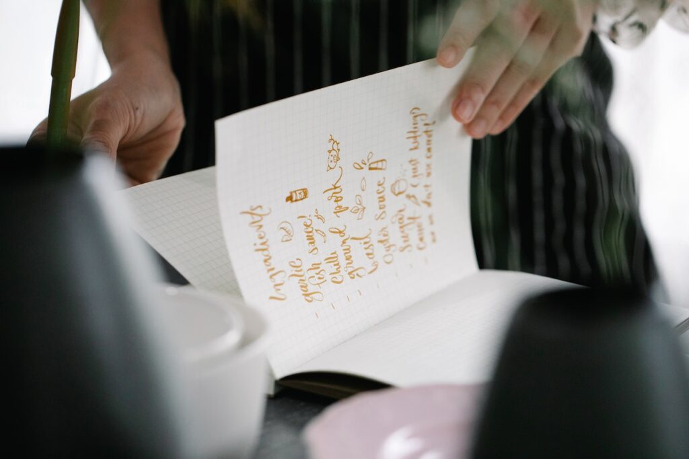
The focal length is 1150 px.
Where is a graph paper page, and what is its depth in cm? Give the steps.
Position in the image: (345, 205)
Endpoints: (270, 363), (436, 64)
Size in pixels = sqrt((436 - 270)^2 + (363 - 64)^2) = 342 px
Real size: about 22.3 cm
Depth = focal length * real size / size in pixels = 1150 * 22.3 / 342 = 75.0 cm
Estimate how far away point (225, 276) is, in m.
0.752
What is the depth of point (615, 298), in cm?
42.8
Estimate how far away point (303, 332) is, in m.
0.713
